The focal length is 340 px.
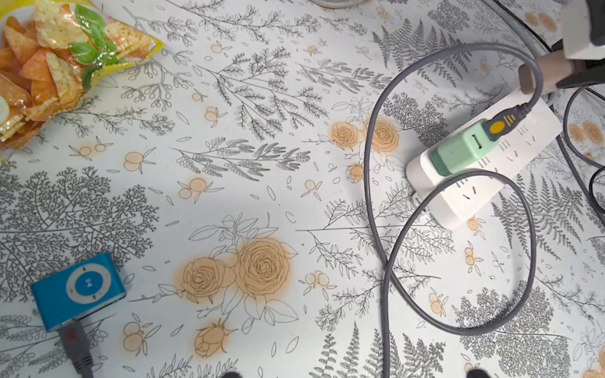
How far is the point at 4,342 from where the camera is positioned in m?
0.215

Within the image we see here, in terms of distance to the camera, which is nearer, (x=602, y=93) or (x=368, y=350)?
(x=368, y=350)

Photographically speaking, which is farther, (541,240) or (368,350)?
(541,240)

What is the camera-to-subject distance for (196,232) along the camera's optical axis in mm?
261

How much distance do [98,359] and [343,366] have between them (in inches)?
6.14

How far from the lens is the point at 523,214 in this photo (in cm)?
34.8

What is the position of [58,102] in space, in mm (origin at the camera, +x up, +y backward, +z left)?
(53, -246, 156)

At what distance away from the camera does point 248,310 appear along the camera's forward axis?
248 millimetres

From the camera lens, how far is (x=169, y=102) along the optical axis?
0.296 metres

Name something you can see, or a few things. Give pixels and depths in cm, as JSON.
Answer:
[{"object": "mint-green charger block", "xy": [459, 149], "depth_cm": 27.1}]

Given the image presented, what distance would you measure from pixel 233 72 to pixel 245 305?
194mm

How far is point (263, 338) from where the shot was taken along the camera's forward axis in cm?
24.3

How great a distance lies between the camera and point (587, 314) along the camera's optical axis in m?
0.318

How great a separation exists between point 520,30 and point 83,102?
564 millimetres

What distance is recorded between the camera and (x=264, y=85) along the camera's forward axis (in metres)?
0.326

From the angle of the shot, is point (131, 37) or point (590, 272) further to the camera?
point (590, 272)

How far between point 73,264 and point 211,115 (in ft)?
0.455

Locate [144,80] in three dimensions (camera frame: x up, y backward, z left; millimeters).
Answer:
(83, -298, 126)
